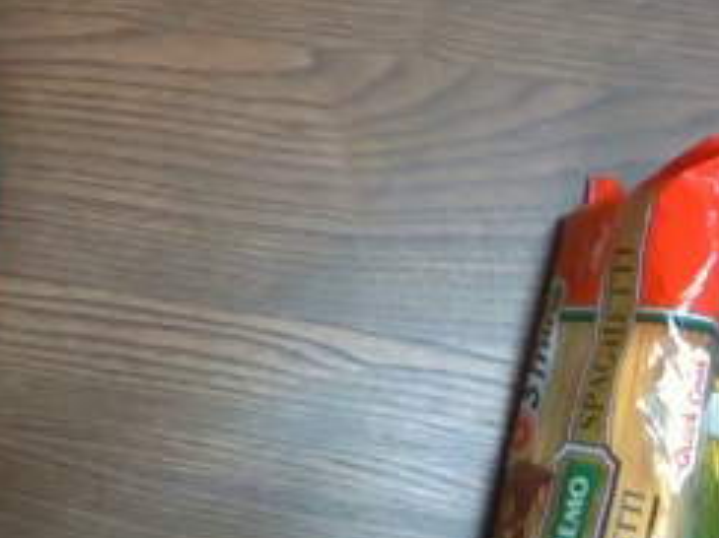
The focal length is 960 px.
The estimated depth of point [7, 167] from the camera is 416 mm.
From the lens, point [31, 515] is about 388 mm away.
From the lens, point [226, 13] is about 442 mm away.
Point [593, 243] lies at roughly 402 mm from the camera.
